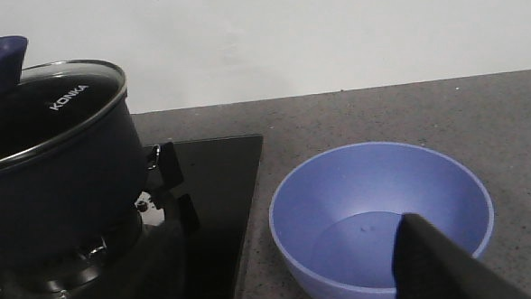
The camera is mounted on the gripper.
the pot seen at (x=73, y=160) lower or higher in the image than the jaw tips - higher
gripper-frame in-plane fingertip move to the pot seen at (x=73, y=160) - left by 143 mm, down by 53 mm
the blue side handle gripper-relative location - left by 199 mm, up by 13 mm, forward by 227 mm
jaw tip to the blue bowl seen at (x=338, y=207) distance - 268 mm
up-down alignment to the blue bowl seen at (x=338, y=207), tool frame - down by 127 mm
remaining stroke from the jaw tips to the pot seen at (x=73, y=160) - 172 mm
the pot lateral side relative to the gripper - left
